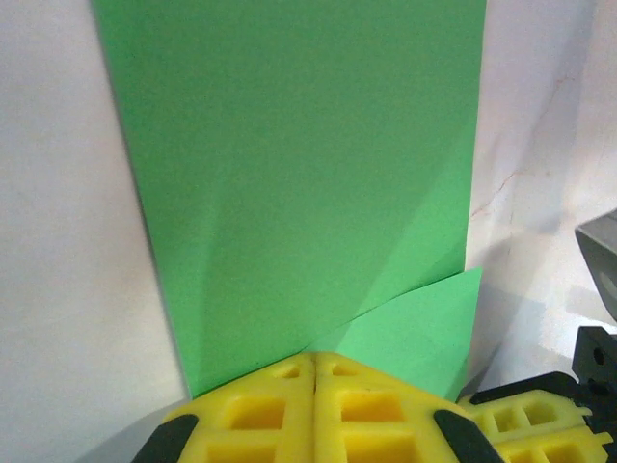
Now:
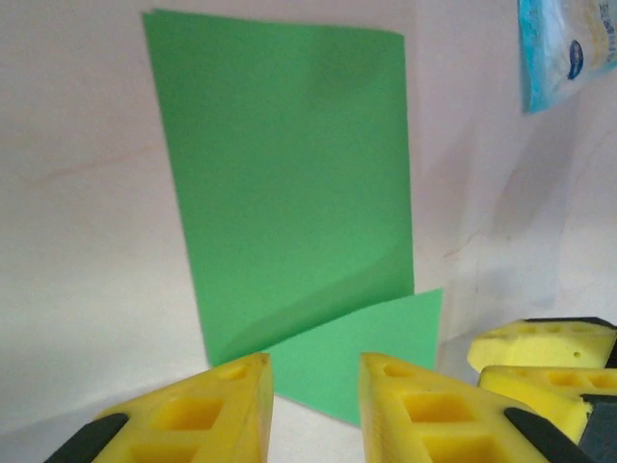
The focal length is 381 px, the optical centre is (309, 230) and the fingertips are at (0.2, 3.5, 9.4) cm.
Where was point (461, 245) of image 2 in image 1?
[493, 195]
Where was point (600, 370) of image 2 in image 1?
out of view
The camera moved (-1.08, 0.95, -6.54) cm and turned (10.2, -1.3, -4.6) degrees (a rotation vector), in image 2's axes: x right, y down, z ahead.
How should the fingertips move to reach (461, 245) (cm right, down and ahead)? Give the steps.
Match in image 1: (493, 195)
Lens distortion: small
With the camera's turn undone = (493, 195) rotated by (-10.2, 1.3, 4.6) degrees = (504, 278)
Shift in x = 504 - 461 = 43 px
Pixels from centre = 504 - 309 = 195 px
Depth = (focal length × move right - pixels from centre × move ahead) / shift = (381 × (-1.08) - 195 × (-6.54)) / 43 = (-411.48 - (-1275.3)) / 43 = 863.82 / 43 = 20.1 cm
Right of the camera = (x - centre x) × depth / focal length = (461 - 309) × 20.1 / 381 = 8.0 cm
Down from the camera = (y - centre y) × depth / focal length = (245 - 230) × 20.1 / 381 = 0.8 cm
From the fingertips = (right, down, depth) - fingertips = (8.0, 0.8, 20.1) - (0.2, 3.5, 9.4) = (7.8, -2.7, 10.7) cm
Would the fingertips close on that exact spot? no
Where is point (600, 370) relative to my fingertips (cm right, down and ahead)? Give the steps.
Match in image 1: out of view, so can't triangulate
Estimated depth ≈ 14.2 cm
Right of the camera ≈ 11.0 cm
Down from the camera ≈ 5.3 cm
From the fingertips = (right, down, depth) - fingertips = (11.0, 5.3, 14.2) - (0.2, 3.5, 9.4) = (10.8, 1.8, 4.8) cm
Would the fingertips close on that exact spot? no
